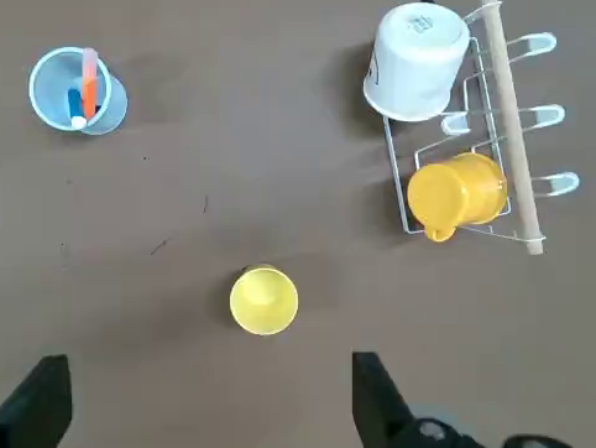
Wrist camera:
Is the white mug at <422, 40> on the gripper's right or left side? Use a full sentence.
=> The side of the gripper that the white mug at <422, 40> is on is the right.
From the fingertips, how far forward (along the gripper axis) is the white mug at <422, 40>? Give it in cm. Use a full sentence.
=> Projected onto the approach axis, the distance from the fingertips to the white mug at <422, 40> comes to 31.6 centimetres.
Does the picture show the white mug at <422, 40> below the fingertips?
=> No.
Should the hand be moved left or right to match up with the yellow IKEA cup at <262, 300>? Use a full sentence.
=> In the photo, the yellow IKEA cup at <262, 300> is found to the right of the gripper.
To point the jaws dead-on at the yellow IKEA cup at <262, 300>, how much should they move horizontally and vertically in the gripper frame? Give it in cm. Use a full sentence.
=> The in-plane displacement from the gripper axis to the yellow IKEA cup at <262, 300> amounts to 3.3 centimetres right and 13.0 centimetres down.
